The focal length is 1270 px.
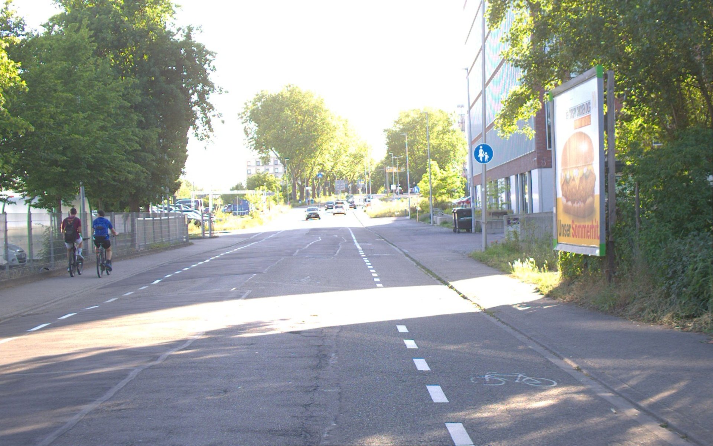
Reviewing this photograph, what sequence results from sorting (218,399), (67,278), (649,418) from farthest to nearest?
(67,278), (218,399), (649,418)

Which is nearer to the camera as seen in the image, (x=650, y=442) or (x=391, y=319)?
(x=650, y=442)

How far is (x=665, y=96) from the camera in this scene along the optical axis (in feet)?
66.6

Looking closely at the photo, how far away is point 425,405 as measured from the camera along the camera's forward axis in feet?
33.3

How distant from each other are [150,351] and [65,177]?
20222 millimetres

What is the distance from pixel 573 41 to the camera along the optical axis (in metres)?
20.3

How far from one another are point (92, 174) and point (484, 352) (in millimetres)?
25788

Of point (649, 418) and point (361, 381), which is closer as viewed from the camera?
point (649, 418)

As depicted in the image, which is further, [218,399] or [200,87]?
[200,87]

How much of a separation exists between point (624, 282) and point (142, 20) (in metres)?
38.3

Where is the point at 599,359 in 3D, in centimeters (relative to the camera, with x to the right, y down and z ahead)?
(259, 148, 1340)

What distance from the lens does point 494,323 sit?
18738mm

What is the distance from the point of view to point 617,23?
790 inches

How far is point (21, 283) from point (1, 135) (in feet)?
19.6

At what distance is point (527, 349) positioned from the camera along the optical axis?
15.0 metres

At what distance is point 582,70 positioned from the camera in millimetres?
23021

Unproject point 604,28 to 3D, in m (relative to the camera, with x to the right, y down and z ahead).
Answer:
(3.94, -2.97, 20.04)

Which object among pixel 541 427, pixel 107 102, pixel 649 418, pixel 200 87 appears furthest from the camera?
pixel 200 87

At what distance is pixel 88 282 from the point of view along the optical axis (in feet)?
114

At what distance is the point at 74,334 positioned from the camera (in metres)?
17.6

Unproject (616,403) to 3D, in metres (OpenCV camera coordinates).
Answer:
(2.18, 1.53, 10.56)

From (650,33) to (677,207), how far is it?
2601mm

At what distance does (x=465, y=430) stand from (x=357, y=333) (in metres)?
7.54
